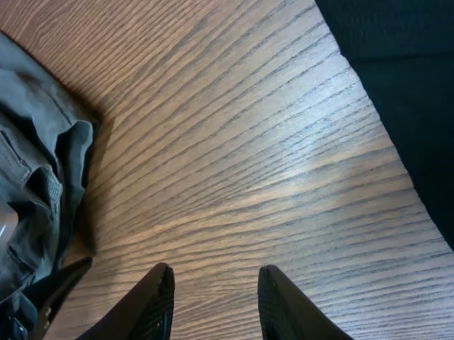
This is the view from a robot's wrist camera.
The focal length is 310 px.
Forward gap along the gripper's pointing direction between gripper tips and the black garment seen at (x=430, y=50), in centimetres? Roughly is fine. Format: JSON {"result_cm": 7}
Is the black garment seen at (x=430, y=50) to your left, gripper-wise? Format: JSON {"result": false}
